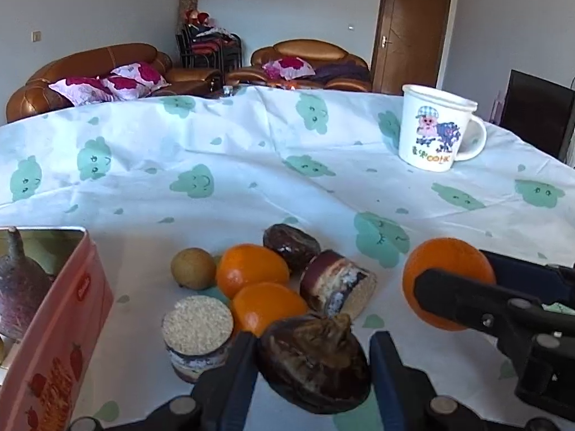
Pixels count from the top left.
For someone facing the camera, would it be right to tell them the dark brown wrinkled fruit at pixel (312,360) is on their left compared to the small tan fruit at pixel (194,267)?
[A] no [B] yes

B

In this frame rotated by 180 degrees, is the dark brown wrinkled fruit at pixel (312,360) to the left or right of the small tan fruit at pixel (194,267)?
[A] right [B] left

B

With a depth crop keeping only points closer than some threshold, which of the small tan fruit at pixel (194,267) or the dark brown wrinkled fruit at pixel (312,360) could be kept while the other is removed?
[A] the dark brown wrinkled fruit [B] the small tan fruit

A

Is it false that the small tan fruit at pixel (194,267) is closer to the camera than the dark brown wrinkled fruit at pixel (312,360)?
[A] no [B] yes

B

